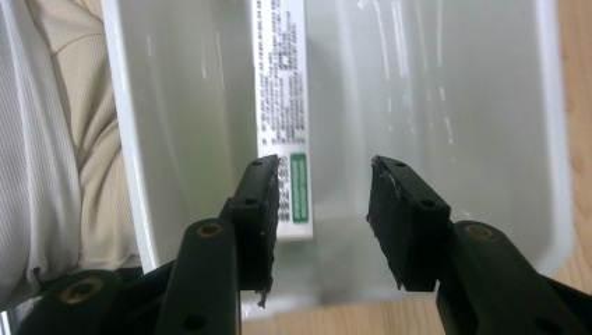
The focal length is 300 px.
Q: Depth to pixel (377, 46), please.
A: Looks like 247 mm.
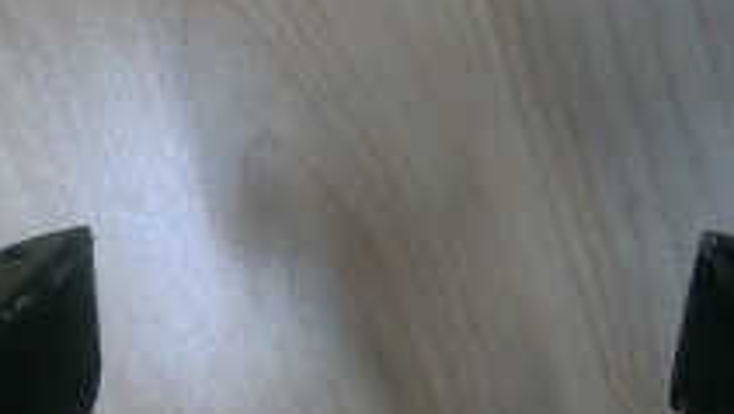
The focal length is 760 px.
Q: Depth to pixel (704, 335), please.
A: Looks like 96 mm.
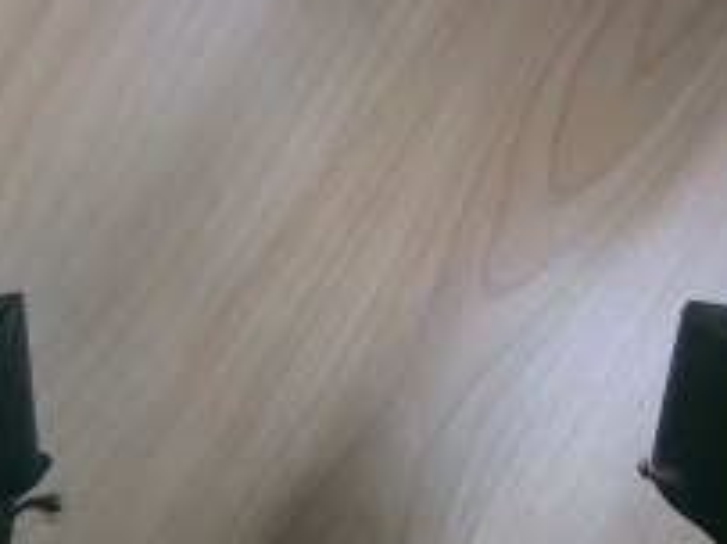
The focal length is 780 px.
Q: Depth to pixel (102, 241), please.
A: Looks like 156 mm.
